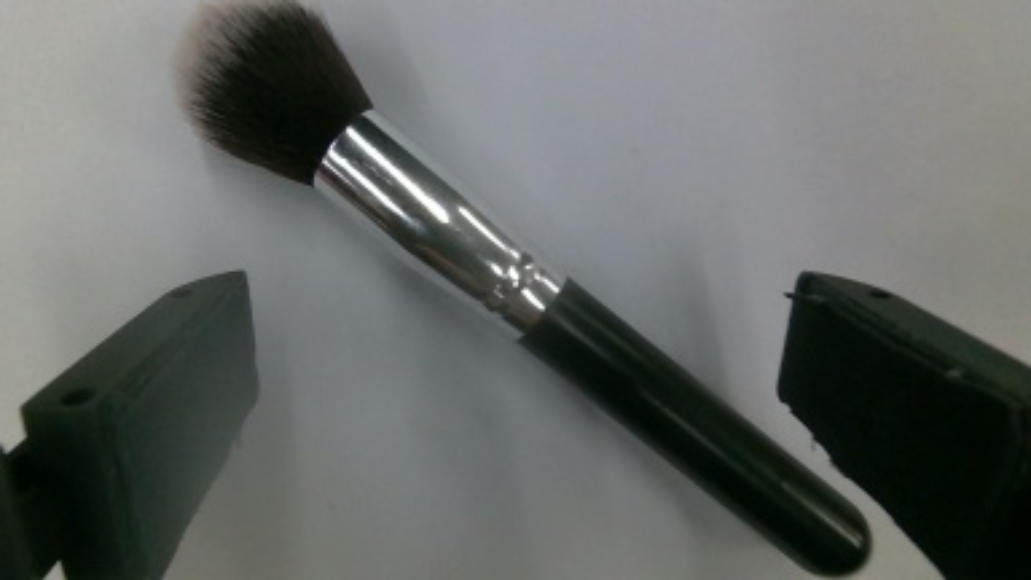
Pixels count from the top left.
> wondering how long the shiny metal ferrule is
About 4.9 centimeters.
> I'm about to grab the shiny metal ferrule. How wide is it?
About 1.6 centimeters.
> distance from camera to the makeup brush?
About 10.1 centimeters.
